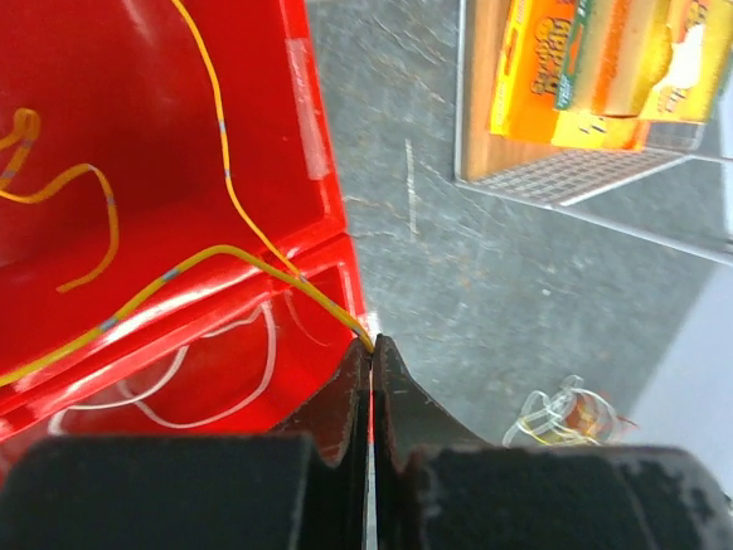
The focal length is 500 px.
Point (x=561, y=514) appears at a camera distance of 3.0 centimeters.
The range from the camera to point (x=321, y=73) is 25.3 centimeters.
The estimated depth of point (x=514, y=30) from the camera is 30.5 centimeters.
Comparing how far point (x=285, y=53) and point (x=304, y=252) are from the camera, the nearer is point (x=285, y=53).
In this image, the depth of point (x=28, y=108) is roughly 18.2 centimeters.
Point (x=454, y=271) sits 37.8 centimeters from the camera.
